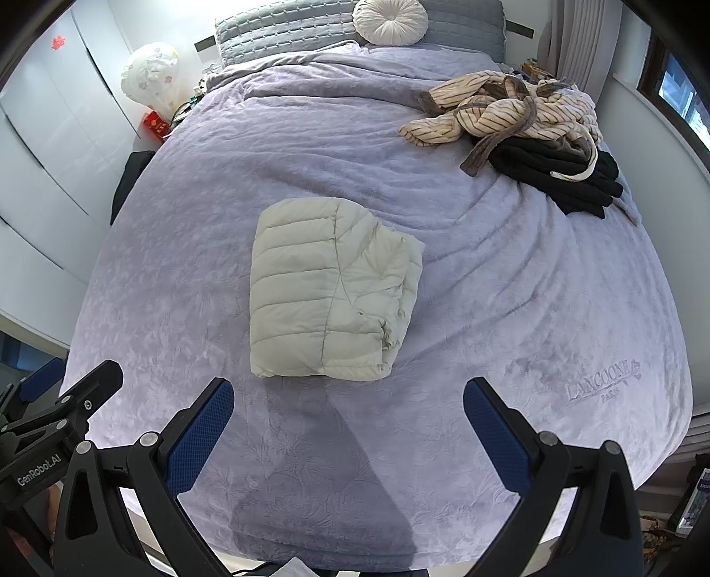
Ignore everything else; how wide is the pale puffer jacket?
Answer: Just about 0.289 m.
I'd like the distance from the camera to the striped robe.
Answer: Roughly 0.478 m.
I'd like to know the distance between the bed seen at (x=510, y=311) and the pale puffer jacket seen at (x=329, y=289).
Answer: Around 0.333 m.
